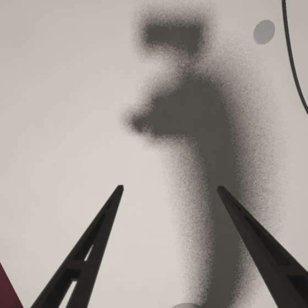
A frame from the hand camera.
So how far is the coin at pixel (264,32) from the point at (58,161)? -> 0.339m
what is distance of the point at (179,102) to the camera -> 0.199m
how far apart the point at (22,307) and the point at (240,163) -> 2.653m
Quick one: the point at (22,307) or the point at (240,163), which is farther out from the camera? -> The point at (22,307)
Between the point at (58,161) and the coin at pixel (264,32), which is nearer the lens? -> The coin at pixel (264,32)
